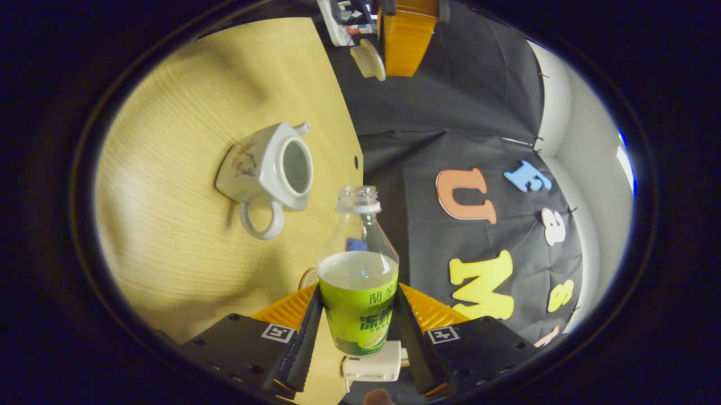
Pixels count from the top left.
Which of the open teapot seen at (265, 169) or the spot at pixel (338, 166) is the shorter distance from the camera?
The open teapot seen at (265, 169), it seems.
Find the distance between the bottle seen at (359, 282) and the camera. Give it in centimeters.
9.8 centimeters or so.
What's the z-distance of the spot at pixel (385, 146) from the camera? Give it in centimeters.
Estimated at 93.7 centimeters.
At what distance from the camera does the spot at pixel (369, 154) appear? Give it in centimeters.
Estimated at 93.5 centimeters.
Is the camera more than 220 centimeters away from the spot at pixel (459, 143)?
no
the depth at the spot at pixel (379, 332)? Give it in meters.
Approximately 0.113 meters.
